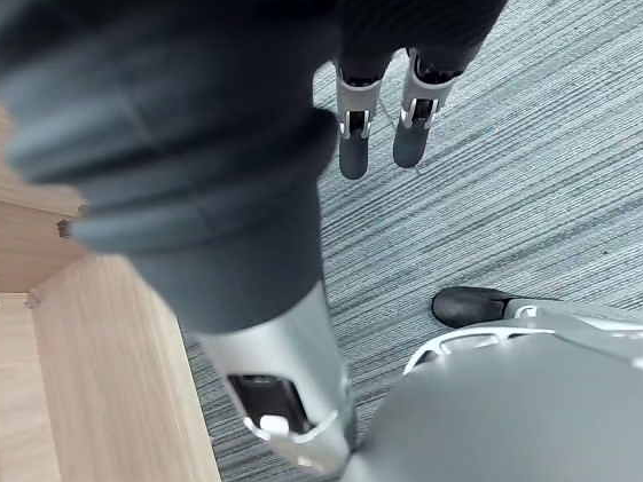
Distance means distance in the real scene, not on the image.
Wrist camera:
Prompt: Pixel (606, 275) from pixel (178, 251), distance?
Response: Approximately 62.8 cm.

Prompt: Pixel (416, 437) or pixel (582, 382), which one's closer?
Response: Closer: pixel (416, 437)

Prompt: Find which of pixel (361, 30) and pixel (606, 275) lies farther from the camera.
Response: Pixel (606, 275).

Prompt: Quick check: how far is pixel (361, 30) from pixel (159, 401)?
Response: Straight line: 78.5 cm.

